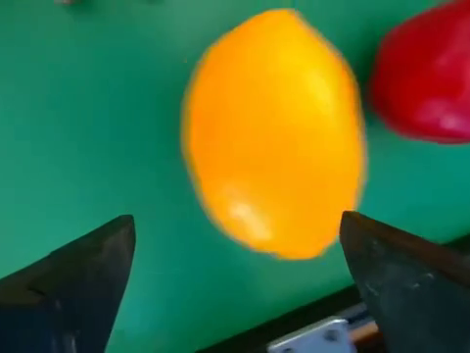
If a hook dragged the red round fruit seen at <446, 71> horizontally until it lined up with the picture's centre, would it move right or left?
left
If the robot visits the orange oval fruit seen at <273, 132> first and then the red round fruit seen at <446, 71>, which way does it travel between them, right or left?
right
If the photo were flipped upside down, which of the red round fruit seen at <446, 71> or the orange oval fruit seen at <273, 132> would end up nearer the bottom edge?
the red round fruit
